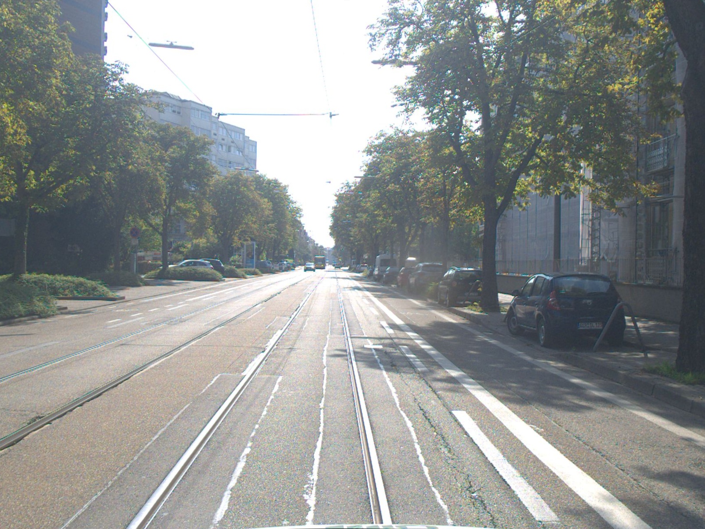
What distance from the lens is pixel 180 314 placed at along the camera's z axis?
21.0 meters

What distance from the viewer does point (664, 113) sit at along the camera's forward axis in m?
12.6

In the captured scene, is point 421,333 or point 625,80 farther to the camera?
point 421,333

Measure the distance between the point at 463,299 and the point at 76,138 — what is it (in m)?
15.6

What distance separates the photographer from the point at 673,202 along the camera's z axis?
94.3ft

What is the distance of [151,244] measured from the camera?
5794cm

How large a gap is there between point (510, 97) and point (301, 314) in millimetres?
8690

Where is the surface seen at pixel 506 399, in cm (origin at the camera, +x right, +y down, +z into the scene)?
(183, 153, 846)

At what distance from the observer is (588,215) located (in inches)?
1505

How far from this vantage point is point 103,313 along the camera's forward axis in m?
21.9

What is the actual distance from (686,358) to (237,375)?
6.29 m

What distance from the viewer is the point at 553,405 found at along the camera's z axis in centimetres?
836

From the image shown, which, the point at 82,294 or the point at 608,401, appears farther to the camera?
the point at 82,294

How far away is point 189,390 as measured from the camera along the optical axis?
850cm

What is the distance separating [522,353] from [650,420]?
6.08 metres

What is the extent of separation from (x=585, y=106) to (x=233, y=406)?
16.5 metres

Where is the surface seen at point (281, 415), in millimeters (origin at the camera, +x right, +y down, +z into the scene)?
(-726, 1473, 7290)

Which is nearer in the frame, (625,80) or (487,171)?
(625,80)

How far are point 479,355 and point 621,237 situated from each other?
23.7 m

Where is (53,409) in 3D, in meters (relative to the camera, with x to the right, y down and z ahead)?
(-3.11, 1.44, 7.37)

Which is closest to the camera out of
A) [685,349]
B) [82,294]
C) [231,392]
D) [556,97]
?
[231,392]

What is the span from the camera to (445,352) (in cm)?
1313

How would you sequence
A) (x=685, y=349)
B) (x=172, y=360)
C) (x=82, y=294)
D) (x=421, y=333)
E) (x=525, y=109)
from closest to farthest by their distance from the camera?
(x=685, y=349)
(x=172, y=360)
(x=421, y=333)
(x=525, y=109)
(x=82, y=294)
